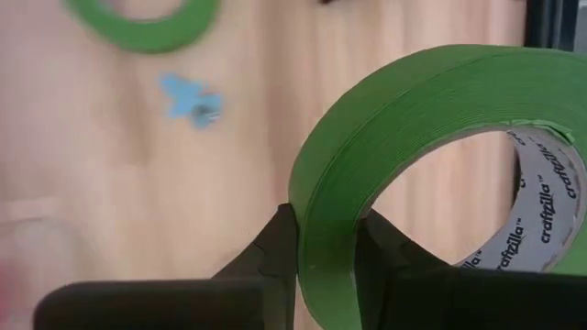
How far from the camera would you say the green tape roll at x=414, y=128 is?
(a) 6 in
(b) 3 in

(b) 3 in

Which of the spot at pixel x=557, y=264 and the spot at pixel x=72, y=139 is the camera farther from?
(a) the spot at pixel x=557, y=264
(b) the spot at pixel x=72, y=139

(b) the spot at pixel x=72, y=139

How far is the spot at pixel x=418, y=169 from where the picture was taken?
(a) 6 in
(b) 13 in

(b) 13 in

